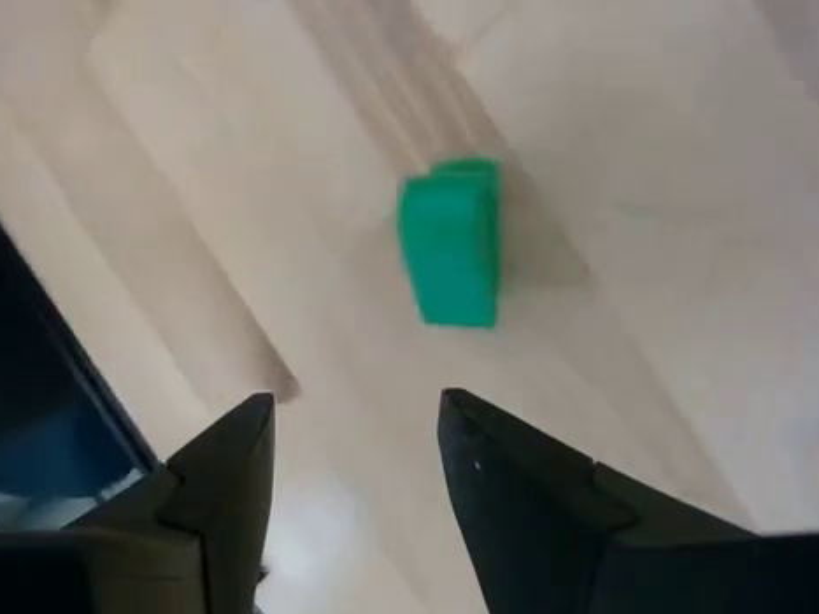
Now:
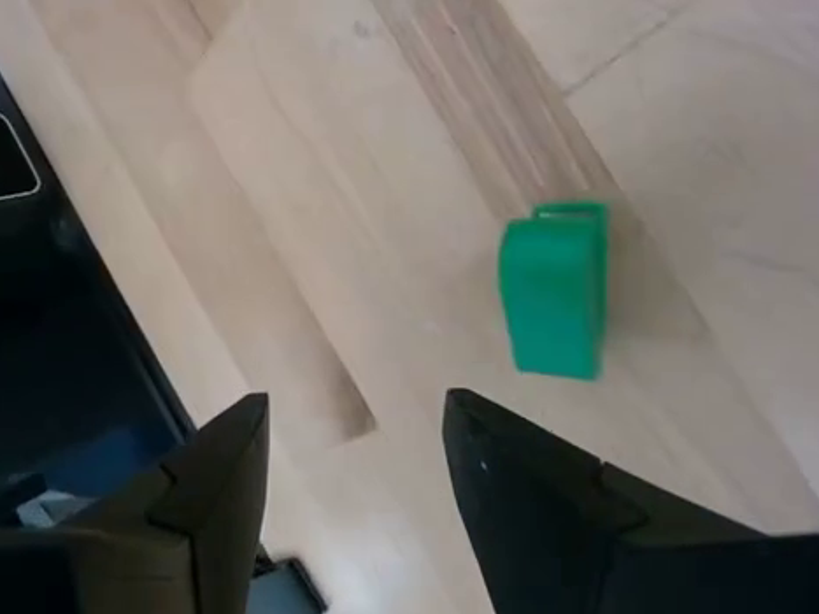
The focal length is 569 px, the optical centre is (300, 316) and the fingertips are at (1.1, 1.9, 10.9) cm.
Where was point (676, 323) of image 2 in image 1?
[565, 271]
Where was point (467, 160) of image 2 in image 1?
[365, 121]
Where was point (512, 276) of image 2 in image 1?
[414, 233]
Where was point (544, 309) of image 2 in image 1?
[444, 264]
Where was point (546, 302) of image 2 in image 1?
[446, 257]
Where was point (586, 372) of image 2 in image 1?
[486, 322]
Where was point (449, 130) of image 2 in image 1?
[348, 92]
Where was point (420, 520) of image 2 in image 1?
[354, 482]
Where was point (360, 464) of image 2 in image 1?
[289, 429]
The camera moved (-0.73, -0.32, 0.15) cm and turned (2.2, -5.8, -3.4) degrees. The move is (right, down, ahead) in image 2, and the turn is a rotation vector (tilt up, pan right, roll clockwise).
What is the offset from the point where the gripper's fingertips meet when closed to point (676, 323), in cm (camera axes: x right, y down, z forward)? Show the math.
Same point in image 1: (565, 271)
Lens distortion: small
Corrected for the turn = (565, 271) rotated by (-2.2, 5.8, 3.4) degrees = (640, 309)
Parallax in x = 640 − 676 = -36 px
Pixels from centre = 640 − 300 = 340 px
Depth = (focal length × move right − pixels from centre × move ahead) ÷ parallax = (569 × (-0.73) − 340 × 0.15) ÷ (-36) = (-415.37 − 51) ÷ (-36) = -466.37 ÷ (-36) = 13.0 cm
Right of the camera = (x − centre x) × depth ÷ focal length = (676 − 300) × 13.0 ÷ 569 = 8.6 cm
Down from the camera = (y − centre y) × depth ÷ focal length = (323 − 316) × 13.0 ÷ 569 = 0.2 cm
From the fingertips = (right, down, depth) − fingertips = (8.6, 0.2, 13.0) − (1.1, 1.9, 10.9) = (7.5, -1.7, 2.1) cm
If I closed now, would that point be between the fingertips? no
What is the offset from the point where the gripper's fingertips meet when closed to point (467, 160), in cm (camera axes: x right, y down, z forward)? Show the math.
Same point in image 1: (365, 121)
Lens distortion: small
Corrected for the turn = (365, 121) rotated by (-2.2, 5.8, 3.4) degrees = (434, 148)
Parallax in x = 434 − 467 = -33 px
Pixels from centre = 434 − 300 = 134 px
Depth = (focal length × move right − pixels from centre × move ahead) ÷ parallax = (569 × (-0.73) − 134 × 0.15) ÷ (-33) = (-415.37 − 20.1) ÷ (-33) = -435.47 ÷ (-33) = 13.2 cm
Right of the camera = (x − centre x) × depth ÷ focal length = (467 − 300) × 13.2 ÷ 569 = 3.9 cm
Down from the camera = (y − centre y) × depth ÷ focal length = (160 − 316) × 13.2 ÷ 569 = -3.6 cm
From the fingertips = (right, down, depth) − fingertips = (3.9, -3.6, 13.2) − (1.1, 1.9, 10.9) = (2.8, -5.5, 2.3) cm
If I closed now, would that point be between the fingertips? no
